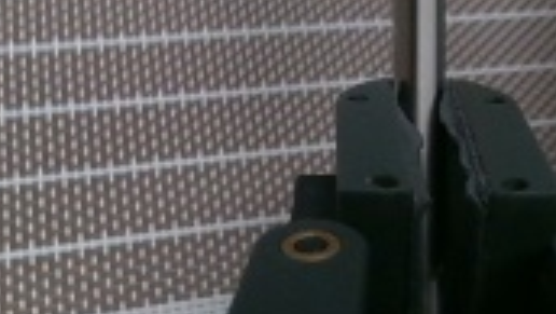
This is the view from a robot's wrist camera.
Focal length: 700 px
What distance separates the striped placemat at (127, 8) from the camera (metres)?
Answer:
Its depth is about 0.141 metres.
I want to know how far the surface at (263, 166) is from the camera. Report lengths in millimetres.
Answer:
Somewhere near 133 millimetres.
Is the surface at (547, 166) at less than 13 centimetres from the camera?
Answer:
Yes
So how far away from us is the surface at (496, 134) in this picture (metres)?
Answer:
It's 0.091 metres away.
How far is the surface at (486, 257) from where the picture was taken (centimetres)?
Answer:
8.0 centimetres, roughly.
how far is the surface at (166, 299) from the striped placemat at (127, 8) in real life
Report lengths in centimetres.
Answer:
Around 5.6 centimetres, point to point.
